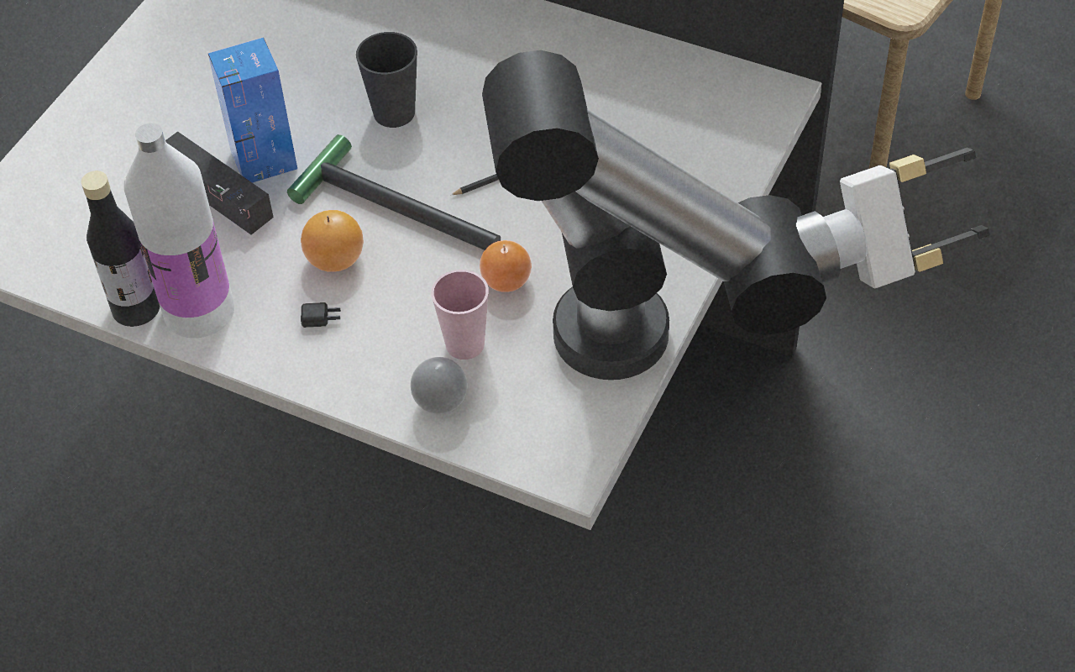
I want to know how far the ball at (438,385) is from the camera. Answer in centimetres.
Its depth is about 206 centimeters.
What's the distance to the hammer at (381,196) from the camera position? Answer in centimetres.
Looks like 230 centimeters.
How far from the camera would you say the cup at (462,312) is? Answer in centimetres.
The camera is 208 centimeters from the cup at (462,312).
how about the bottle at (178,237), is it farther than 100 centimeters from the camera
True or false?
true
how about the spot at (625,244), is it farther than 400 centimeters from the camera
True or false?
false
please estimate depth for the spot at (888,459)
Answer in centimetres.
Estimated at 278 centimeters.
What depth would a depth sensor at the camera report for the spot at (654,423)? Answer in centimetres.
Somewhere near 284 centimeters.
